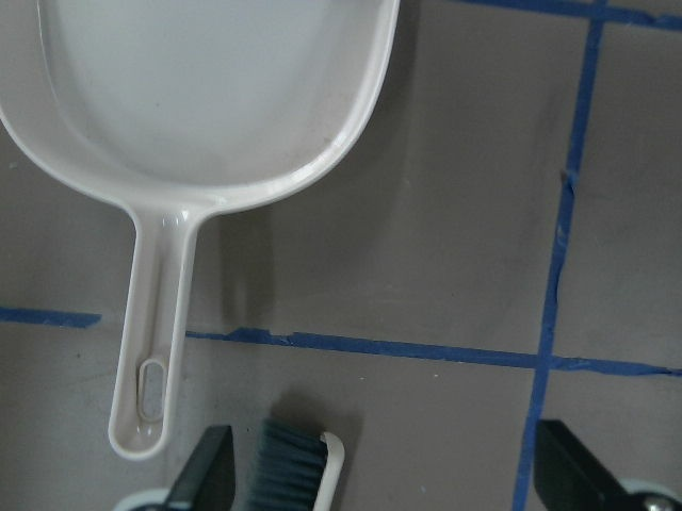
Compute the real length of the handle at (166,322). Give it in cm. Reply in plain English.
I make the handle at (166,322) about 13 centimetres.
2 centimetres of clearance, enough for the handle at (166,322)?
Nope
